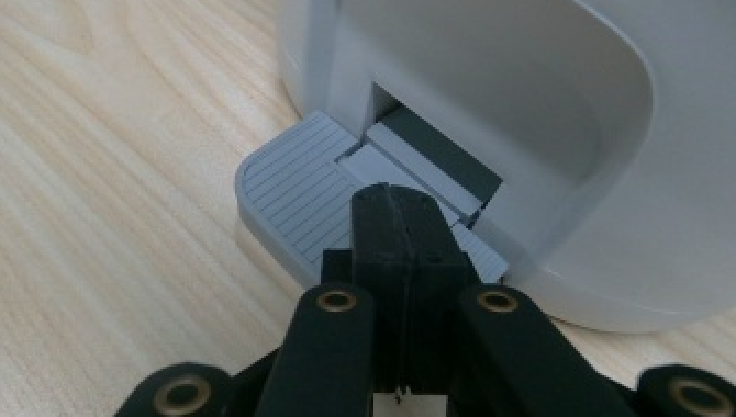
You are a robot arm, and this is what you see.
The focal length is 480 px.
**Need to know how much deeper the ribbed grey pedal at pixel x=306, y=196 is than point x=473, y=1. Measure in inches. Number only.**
1.5

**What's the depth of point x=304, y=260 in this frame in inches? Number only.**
4.4

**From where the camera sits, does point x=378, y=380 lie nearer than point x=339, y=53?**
yes

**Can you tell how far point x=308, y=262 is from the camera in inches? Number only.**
4.4

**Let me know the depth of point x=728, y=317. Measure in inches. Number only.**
5.5

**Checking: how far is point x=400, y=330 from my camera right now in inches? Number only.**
3.1

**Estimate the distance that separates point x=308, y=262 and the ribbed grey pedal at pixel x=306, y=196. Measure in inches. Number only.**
0.7

